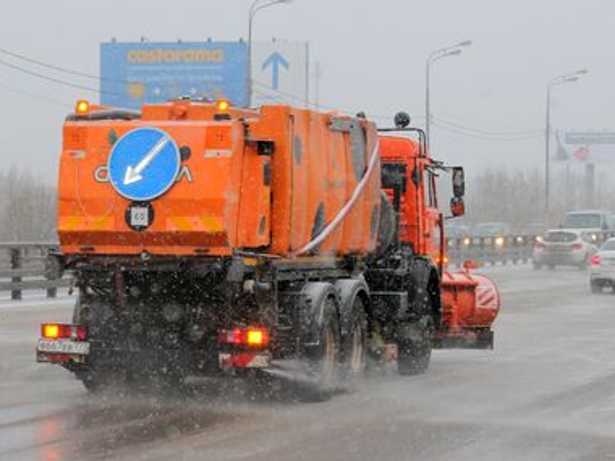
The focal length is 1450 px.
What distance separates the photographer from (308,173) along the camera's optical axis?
13288 mm

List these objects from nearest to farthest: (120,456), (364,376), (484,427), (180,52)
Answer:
(120,456), (484,427), (364,376), (180,52)

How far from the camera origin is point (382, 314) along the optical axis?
15659 mm

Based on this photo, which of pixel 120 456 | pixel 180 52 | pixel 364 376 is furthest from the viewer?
pixel 180 52

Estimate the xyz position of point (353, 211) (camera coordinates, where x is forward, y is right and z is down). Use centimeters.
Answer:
(1452, 46, -19)

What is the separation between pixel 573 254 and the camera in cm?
5132

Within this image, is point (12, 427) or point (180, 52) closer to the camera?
point (12, 427)

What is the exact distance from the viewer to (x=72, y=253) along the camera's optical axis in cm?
1292

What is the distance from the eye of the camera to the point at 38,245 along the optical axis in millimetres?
34079

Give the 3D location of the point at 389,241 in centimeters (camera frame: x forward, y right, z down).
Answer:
(1573, 88, 12)

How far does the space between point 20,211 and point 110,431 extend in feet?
173

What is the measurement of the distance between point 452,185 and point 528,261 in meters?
45.8

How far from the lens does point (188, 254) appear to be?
12458 millimetres

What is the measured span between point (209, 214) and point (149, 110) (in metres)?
1.32

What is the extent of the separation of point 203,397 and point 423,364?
3476 mm

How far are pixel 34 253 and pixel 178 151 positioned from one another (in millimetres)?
36714

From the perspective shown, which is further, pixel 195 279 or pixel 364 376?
pixel 364 376

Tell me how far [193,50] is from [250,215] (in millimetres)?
62274

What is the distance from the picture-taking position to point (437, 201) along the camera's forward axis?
1745cm

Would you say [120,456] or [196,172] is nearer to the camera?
[120,456]

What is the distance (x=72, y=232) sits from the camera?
12790 mm

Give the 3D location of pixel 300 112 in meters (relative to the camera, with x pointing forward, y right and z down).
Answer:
(13.17, -0.07, -1.07)

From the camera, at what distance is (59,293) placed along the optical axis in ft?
113
